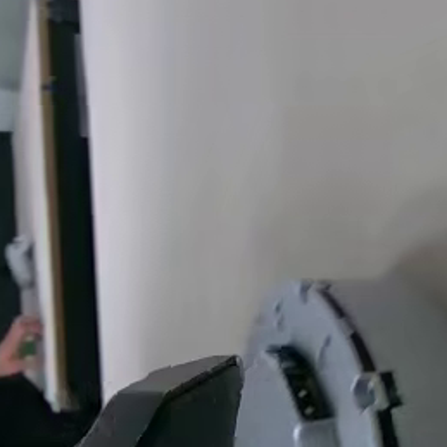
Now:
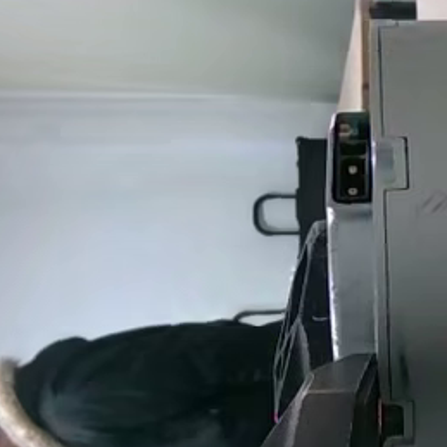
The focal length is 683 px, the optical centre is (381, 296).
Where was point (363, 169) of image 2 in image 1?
on the gripper
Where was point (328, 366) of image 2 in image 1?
on the gripper
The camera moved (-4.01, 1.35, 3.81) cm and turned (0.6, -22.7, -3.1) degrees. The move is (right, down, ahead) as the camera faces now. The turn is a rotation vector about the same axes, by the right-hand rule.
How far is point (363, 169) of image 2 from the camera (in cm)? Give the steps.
Same point in image 1: it moves with the camera, so can't triangulate
Estimated depth ≈ 10.5 cm
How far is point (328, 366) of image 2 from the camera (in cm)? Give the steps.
Same point in image 1: it moves with the camera, so can't triangulate
Estimated depth ≈ 9.1 cm
